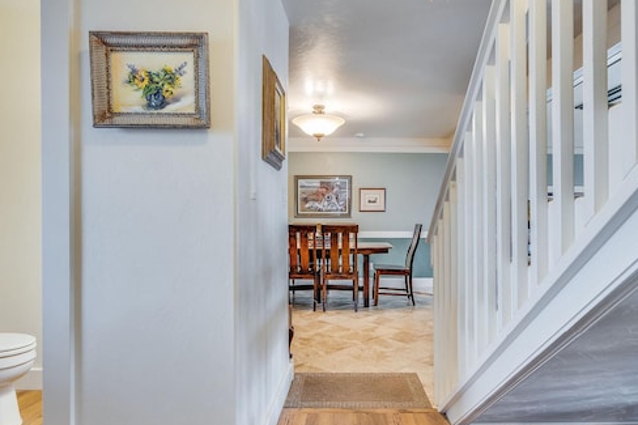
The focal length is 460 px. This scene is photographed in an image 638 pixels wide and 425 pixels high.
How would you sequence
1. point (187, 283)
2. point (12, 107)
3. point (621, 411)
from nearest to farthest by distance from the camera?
point (187, 283), point (621, 411), point (12, 107)

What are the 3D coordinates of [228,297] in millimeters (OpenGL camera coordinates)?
(-283, -269, -1461)

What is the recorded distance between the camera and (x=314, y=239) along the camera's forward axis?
15.9ft

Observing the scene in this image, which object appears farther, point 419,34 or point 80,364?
point 419,34

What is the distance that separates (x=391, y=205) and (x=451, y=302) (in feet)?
16.0

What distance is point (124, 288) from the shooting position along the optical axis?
147 centimetres

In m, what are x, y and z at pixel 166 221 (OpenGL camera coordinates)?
(-0.47, -0.03, -1.48)

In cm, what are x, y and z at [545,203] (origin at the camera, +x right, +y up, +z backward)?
(56, 2, -111)

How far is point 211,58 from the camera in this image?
1485mm

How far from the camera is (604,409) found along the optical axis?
1.79 meters

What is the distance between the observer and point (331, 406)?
2.33 m

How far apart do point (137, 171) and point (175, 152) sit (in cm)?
13

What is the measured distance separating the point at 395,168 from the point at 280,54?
4569 millimetres

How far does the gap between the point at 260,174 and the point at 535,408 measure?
147cm

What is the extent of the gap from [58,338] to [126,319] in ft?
0.67

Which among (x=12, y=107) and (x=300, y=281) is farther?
(x=300, y=281)

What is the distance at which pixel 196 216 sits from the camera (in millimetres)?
1468

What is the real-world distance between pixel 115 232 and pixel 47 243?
7.7 inches

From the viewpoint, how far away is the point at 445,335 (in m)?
2.16

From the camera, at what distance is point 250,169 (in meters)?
1.68

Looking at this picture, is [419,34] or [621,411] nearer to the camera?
[621,411]

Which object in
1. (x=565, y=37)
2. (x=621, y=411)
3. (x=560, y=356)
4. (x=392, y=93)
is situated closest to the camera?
(x=565, y=37)

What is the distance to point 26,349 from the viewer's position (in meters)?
2.09
